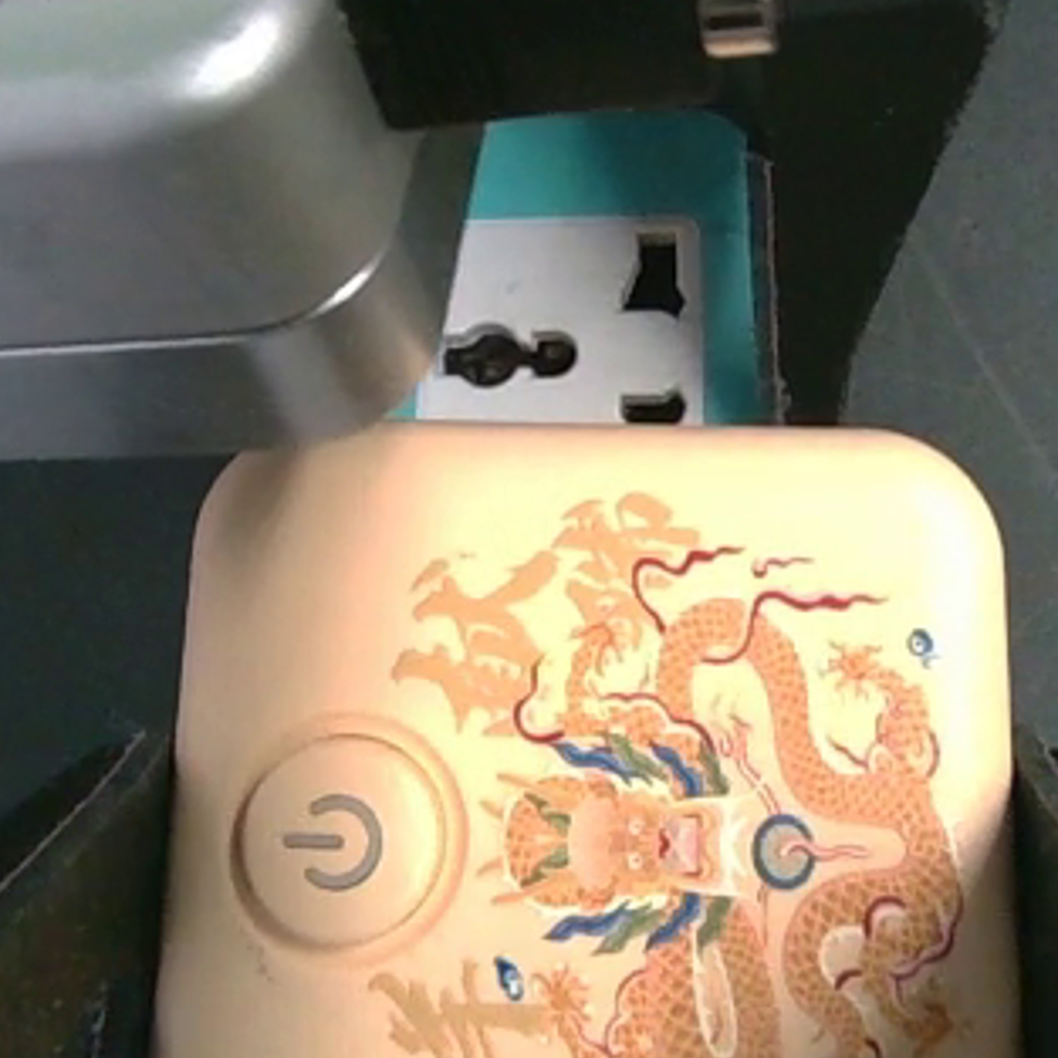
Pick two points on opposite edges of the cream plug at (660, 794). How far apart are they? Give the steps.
Physical span: about 5.7 cm
Opposite edges: (177, 794), (1008, 794)
Span in the image = 1008 - 177 = 831 px
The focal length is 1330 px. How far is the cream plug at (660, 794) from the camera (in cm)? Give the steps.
Depth = focal length * physical span / span in the image = 1330 * 5.7 / 831 = 9.1 cm
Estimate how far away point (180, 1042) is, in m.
0.086
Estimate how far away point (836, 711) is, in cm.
8.9
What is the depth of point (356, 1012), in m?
0.084
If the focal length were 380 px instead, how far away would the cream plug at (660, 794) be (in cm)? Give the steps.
Depth = focal length * physical span / span in the image = 380 * 5.7 / 831 = 2.6 cm
